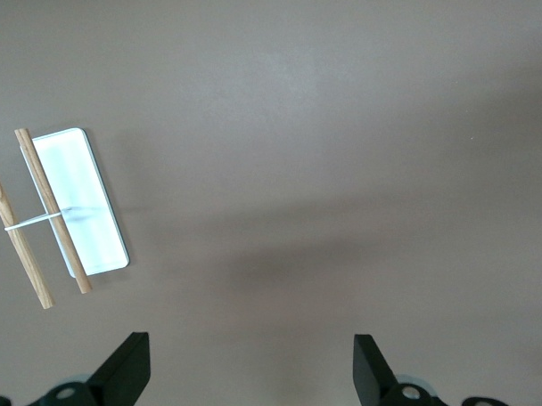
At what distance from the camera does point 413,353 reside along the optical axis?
0.61m

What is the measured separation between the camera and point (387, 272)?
58.1 centimetres

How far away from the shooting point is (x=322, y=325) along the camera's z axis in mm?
606

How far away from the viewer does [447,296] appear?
587 mm

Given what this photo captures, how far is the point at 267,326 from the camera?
2.000ft

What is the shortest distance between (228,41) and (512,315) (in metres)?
0.66

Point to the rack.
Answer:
(68, 211)

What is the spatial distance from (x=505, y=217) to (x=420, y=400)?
56.9cm

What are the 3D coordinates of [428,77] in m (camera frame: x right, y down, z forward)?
(0.234, -0.186, 0.510)

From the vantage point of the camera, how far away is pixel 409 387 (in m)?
0.10

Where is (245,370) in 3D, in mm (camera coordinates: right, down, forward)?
(-47, 311, 631)

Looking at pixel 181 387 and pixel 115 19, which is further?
pixel 181 387

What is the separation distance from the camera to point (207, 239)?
57.7 cm

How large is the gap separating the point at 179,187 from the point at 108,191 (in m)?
0.12

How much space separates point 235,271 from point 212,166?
0.18 meters

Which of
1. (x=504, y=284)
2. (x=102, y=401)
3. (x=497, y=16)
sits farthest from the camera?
(x=504, y=284)

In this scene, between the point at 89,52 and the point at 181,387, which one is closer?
the point at 89,52

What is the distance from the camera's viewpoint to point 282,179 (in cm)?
55.1
